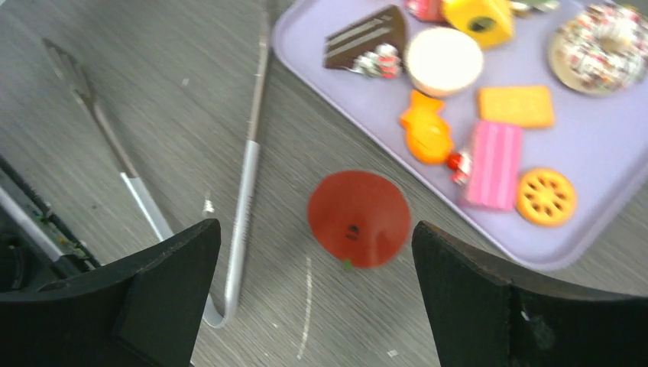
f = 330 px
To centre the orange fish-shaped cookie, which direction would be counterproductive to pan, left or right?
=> Left.
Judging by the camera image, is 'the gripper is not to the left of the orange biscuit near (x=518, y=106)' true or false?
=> False.
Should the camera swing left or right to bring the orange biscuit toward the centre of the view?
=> Right.
